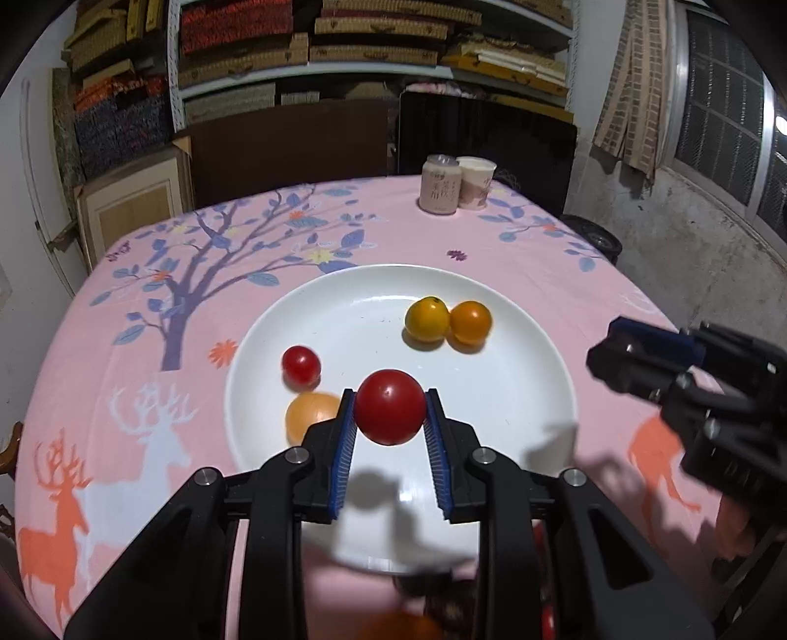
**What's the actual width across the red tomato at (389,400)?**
The red tomato at (389,400): about 2.7 centimeters.

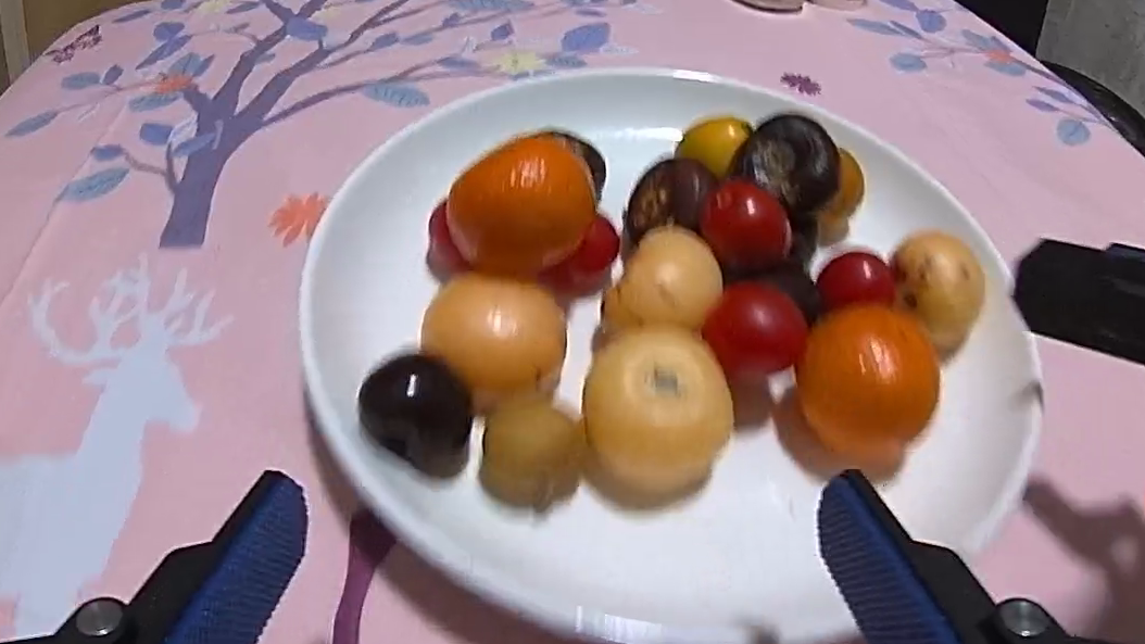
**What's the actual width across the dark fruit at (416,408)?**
The dark fruit at (416,408): about 3.1 centimeters.

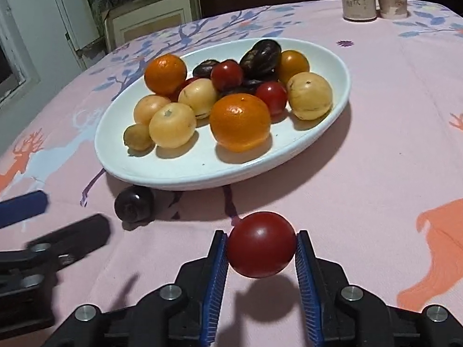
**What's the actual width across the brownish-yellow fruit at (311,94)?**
The brownish-yellow fruit at (311,94): about 3.5 centimeters.

